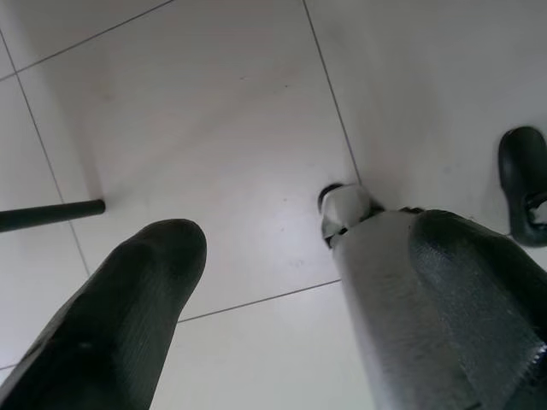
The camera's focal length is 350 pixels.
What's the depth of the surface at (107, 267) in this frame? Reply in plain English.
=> From the viewpoint of this photo, the surface at (107, 267) is 69 millimeters away.
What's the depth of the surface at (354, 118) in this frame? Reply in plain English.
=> From the viewpoint of this photo, the surface at (354, 118) is 547 millimeters away.
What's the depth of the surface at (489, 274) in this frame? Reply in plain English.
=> From the viewpoint of this photo, the surface at (489, 274) is 69 millimeters away.
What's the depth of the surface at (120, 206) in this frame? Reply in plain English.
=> From the viewpoint of this photo, the surface at (120, 206) is 629 millimeters away.
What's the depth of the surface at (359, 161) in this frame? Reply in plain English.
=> From the viewpoint of this photo, the surface at (359, 161) is 554 millimeters away.
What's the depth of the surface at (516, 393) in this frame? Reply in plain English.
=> From the viewpoint of this photo, the surface at (516, 393) is 63 millimeters away.
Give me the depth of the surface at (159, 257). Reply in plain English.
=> The z-distance from the camera to the surface at (159, 257) is 75 millimeters.
